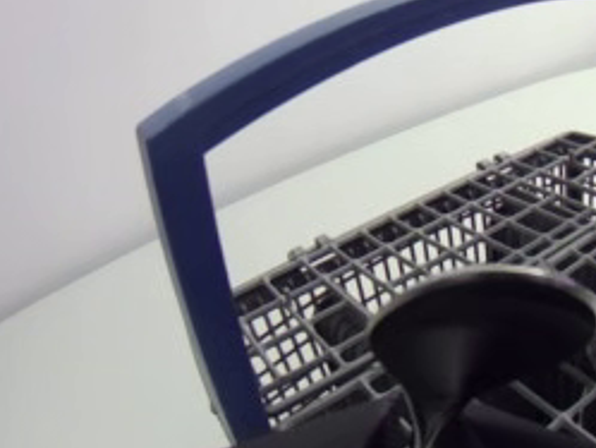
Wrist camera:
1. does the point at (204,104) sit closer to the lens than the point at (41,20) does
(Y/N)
Y
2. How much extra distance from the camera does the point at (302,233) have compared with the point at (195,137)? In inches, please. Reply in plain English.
The point at (302,233) sits 15.2 inches further back.
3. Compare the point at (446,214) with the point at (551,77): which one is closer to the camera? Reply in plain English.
Looks like the point at (446,214).
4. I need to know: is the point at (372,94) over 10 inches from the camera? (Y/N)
Y
